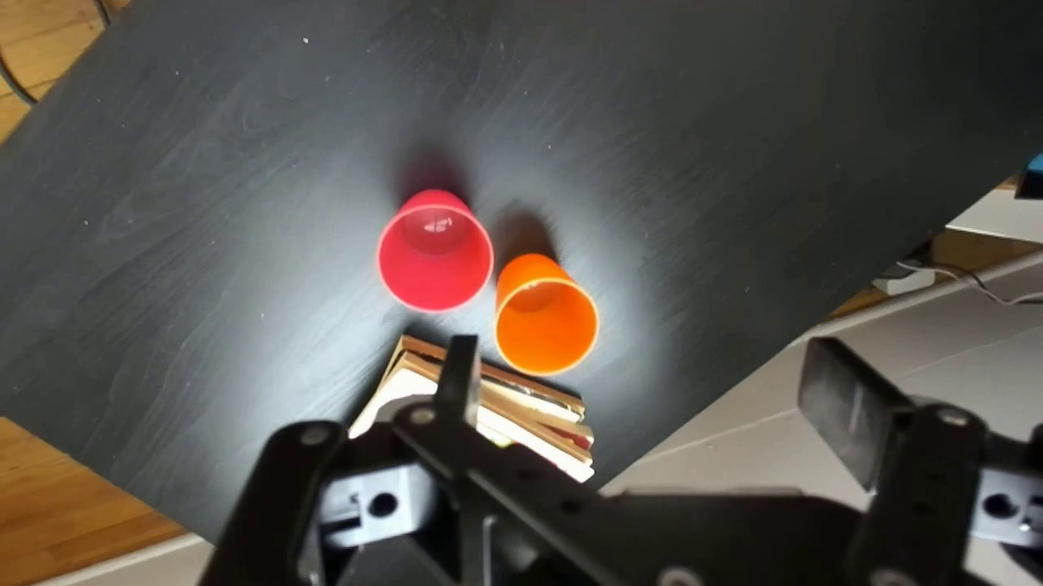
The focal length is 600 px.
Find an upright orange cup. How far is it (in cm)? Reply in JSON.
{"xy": [547, 325], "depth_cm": 47.7}
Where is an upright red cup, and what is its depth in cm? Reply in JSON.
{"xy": [433, 260], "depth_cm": 47.4}
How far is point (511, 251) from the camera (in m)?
0.493
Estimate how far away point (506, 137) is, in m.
0.457
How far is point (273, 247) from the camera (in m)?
0.465
